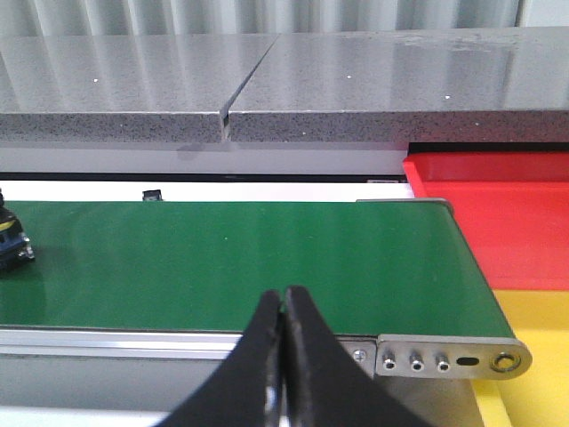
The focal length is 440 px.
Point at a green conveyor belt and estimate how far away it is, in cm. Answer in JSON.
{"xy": [386, 267], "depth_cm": 29.2}
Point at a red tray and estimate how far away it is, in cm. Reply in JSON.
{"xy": [508, 197], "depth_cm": 50.1}
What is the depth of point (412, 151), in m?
0.53
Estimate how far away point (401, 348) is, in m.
0.24
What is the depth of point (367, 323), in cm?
24.8
